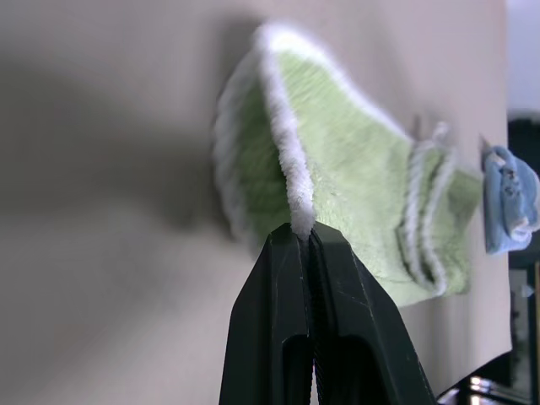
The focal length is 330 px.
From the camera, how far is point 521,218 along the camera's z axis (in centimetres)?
45.8

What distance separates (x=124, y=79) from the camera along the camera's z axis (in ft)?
0.300

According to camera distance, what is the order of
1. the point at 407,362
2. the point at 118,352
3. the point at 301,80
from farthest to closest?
the point at 301,80, the point at 118,352, the point at 407,362

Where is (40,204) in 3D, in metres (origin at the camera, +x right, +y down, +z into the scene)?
(-0.053, 0.000, 0.076)

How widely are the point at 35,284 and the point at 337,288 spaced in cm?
6.8

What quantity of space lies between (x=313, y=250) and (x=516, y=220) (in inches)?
19.76

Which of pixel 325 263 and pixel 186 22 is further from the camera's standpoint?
pixel 186 22

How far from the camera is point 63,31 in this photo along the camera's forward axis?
8.0 centimetres

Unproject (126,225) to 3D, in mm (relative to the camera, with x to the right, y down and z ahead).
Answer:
(-39, 6, 91)

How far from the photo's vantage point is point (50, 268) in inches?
3.05

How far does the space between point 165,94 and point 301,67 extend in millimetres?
59

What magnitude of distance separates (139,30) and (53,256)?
0.216 feet

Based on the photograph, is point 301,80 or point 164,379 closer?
point 164,379

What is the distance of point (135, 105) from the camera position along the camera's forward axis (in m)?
0.094

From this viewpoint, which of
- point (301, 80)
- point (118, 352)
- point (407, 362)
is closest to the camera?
point (407, 362)

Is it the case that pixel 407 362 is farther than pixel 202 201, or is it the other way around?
pixel 202 201

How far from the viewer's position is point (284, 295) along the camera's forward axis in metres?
0.065

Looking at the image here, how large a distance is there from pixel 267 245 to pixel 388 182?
140mm

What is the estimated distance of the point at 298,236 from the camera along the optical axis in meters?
0.087

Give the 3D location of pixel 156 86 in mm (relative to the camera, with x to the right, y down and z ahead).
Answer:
(-34, -35, 98)

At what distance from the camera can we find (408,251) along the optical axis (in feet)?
0.694

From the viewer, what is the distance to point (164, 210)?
10.0cm
